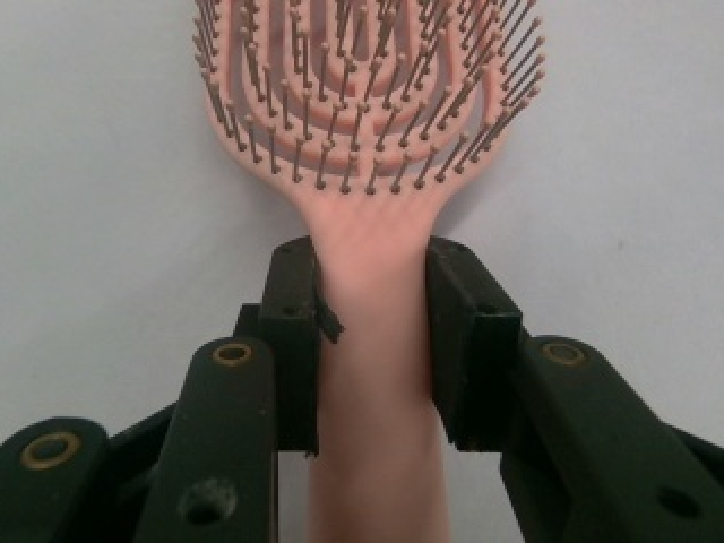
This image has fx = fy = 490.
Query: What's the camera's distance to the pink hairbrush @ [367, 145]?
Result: roughly 8.7 cm
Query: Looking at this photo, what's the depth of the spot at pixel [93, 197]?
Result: roughly 12.1 cm
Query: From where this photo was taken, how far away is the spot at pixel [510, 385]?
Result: roughly 7.1 cm
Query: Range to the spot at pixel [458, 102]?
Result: roughly 9.0 cm
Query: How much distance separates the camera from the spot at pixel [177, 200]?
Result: roughly 12.4 cm
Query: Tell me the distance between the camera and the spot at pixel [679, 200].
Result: roughly 13.9 cm
